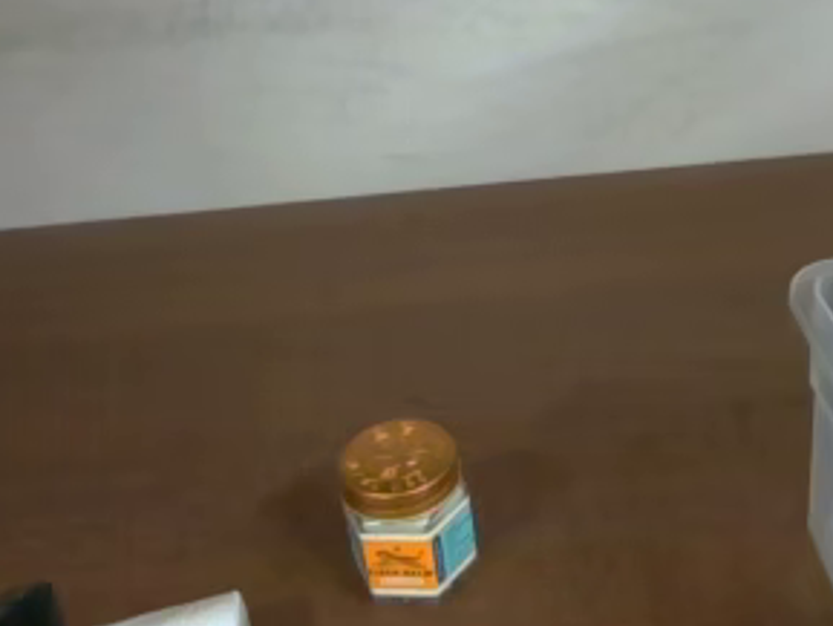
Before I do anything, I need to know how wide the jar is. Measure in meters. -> 0.038 m, roughly.
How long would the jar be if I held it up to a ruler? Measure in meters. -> I make the jar about 0.059 m.
